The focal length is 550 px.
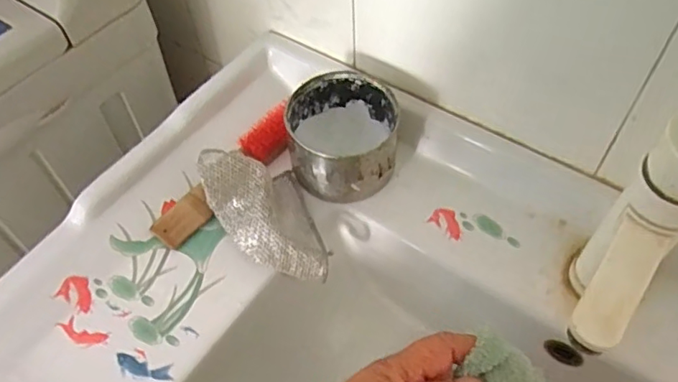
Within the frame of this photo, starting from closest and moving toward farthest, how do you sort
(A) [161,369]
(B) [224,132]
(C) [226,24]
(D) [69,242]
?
(A) [161,369] < (D) [69,242] < (B) [224,132] < (C) [226,24]

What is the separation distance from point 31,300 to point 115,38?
0.864 feet

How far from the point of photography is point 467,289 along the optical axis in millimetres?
488

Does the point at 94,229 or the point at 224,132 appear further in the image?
the point at 224,132

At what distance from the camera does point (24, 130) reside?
529 millimetres

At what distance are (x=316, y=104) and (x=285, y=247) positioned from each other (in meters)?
0.152

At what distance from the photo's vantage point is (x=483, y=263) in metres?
0.485

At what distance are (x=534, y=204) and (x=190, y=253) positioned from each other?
1.036ft

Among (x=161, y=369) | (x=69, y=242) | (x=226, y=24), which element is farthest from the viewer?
(x=226, y=24)

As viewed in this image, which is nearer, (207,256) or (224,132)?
(207,256)

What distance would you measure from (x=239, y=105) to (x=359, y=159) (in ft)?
0.577

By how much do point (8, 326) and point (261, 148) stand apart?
0.863 ft

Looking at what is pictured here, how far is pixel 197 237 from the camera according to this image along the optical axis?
505 mm

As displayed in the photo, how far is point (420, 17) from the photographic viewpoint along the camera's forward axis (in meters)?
0.483

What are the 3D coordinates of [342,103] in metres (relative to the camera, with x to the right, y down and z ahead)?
(0.004, -0.087, 0.547)

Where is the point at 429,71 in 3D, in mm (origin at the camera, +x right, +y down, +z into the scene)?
(83, -110, 508)

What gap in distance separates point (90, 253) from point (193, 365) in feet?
0.461

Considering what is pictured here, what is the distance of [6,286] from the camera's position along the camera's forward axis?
47.0cm

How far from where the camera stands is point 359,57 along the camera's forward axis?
1.843 ft

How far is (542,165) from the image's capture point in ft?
1.625

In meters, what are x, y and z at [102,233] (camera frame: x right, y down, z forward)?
(-0.212, 0.038, 0.494)

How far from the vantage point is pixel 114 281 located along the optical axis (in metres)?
0.478
